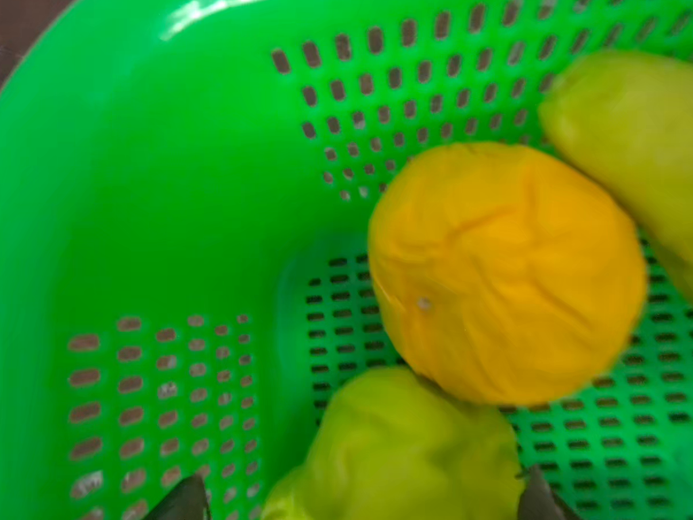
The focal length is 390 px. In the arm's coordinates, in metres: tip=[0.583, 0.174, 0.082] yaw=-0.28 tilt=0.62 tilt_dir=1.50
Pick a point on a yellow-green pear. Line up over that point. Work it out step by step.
Yellow-green pear: pixel (405, 494)
Going straight down, the gripper lands at: (359, 495)
Offset right in the image ≈ 0.011 m
Offset up in the image ≈ 0.004 m
Image right, in the arm's axes = (cos(yaw), sin(yaw)) = (cos(-0.28), sin(-0.28)) = (0.961, -0.276)
Image up, in the arm's axes = (-sin(yaw), cos(yaw)) = (0.276, 0.961)
Move = offset right × image right + offset up × image up = 0.011 × (0.961, -0.276) + 0.004 × (0.276, 0.961) = (0.012, 0.001) m
Target = tip + move = (0.583, 0.174) + (0.012, 0.001) = (0.595, 0.175) m
Distance to move = √(0.012² + 0.001²) = 0.012 m
Lined up to begin with (within 0.02 m)? 0.012 < 0.02, so yes
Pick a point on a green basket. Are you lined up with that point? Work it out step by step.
Green basket: pixel (104, 178)
Going straight down, the gripper lands at: (359, 495)
Offset right in the image ≈ -0.056 m
Offset up in the image ≈ 0.068 m
Image right, in the arm's axes = (cos(yaw), sin(yaw)) = (cos(-0.28), sin(-0.28)) = (0.961, -0.276)
Image up, in the arm's axes = (-sin(yaw), cos(yaw)) = (0.276, 0.961)
Move = offset right × image right + offset up × image up = -0.056 × (0.961, -0.276) + 0.068 × (0.276, 0.961) = (-0.035, 0.081) m
Target = tip + move = (0.583, 0.174) + (-0.035, 0.081) = (0.548, 0.255) m
Distance to move = √((-0.035)² + 0.081²) = 0.088 m
Lined up (within 0.02 m)? 0.088 ≥ 0.02, so no
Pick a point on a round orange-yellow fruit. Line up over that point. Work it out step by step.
Round orange-yellow fruit: pixel (505, 274)
Going straight down, the gripper lands at: (359, 495)
Offset right in the image ≈ 0.034 m
Offset up in the image ≈ 0.049 m
Image right, in the arm's axes = (cos(yaw), sin(yaw)) = (cos(-0.28), sin(-0.28)) = (0.961, -0.276)
Image up, in the arm's axes = (-sin(yaw), cos(yaw)) = (0.276, 0.961)
Move = offset right × image right + offset up × image up = 0.034 × (0.961, -0.276) + 0.049 × (0.276, 0.961) = (0.046, 0.038) m
Target = tip + move = (0.583, 0.174) + (0.046, 0.038) = (0.629, 0.212) m
Distance to move = √(0.046² + 0.038²) = 0.060 m
Lined up to begin with (within 0.02 m)? 0.060 ≥ 0.02, so no
